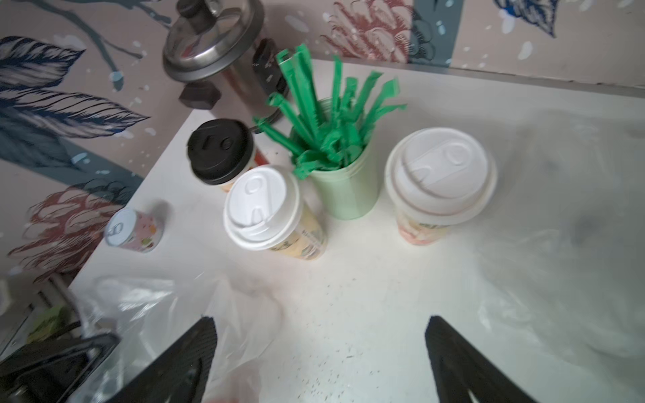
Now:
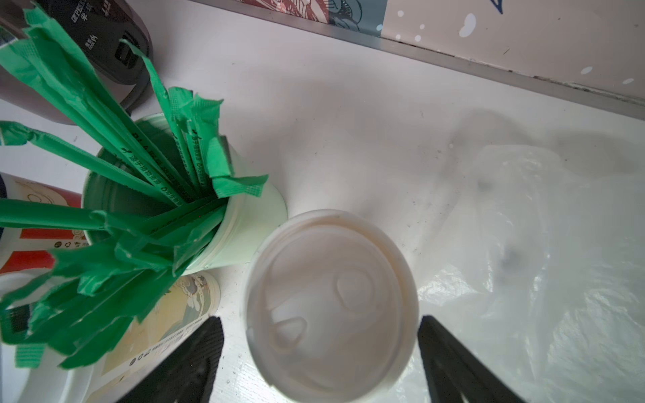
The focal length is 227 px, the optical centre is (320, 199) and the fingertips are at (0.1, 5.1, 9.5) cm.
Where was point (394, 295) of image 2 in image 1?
[482, 158]
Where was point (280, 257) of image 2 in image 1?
[412, 143]
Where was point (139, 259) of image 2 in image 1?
[346, 124]
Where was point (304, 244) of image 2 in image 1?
[425, 137]
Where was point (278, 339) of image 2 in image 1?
[413, 178]
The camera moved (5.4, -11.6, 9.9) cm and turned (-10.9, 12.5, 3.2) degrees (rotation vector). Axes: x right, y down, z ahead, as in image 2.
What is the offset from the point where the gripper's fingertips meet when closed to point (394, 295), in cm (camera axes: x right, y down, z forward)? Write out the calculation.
Same point in image 1: (482, 158)
Lens distortion: small
Without the rotation = (482, 158) rotated by (10.9, -12.5, -3.2) degrees = (419, 112)
Parallax in y = 112 - 295 = -183 px
Pixels from centre = 112 - 199 = -87 px
Depth = (focal length × move down - pixels from centre × move ahead) / parallax = (227 × (-11.6) - (-87) × 9.9) / (-183) = (-2633.2 - (-861.3)) / (-183) = -1771.9 / (-183) = 9.7 cm
Right of the camera ≈ 3.1 cm
Down from the camera ≈ 3.8 cm
From the fingertips = (right, down, depth) - fingertips = (3.1, 3.8, 9.7) - (0.1, 5.1, 9.5) = (3.0, -1.3, 0.2) cm
Would the fingertips close on that exact spot? maybe
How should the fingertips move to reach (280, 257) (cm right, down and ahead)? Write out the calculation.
Same point in image 1: (412, 143)
Lens distortion: small, but non-square pixels can throw off triangulation
Depth by eye ≈ 10.8 cm
Right of the camera ≈ -1.9 cm
Down from the camera ≈ 2.6 cm
From the fingertips = (right, down, depth) - fingertips = (-1.9, 2.6, 10.8) - (0.1, 5.1, 9.5) = (-2.0, -2.5, 1.3) cm
Would the fingertips close on that exact spot? no
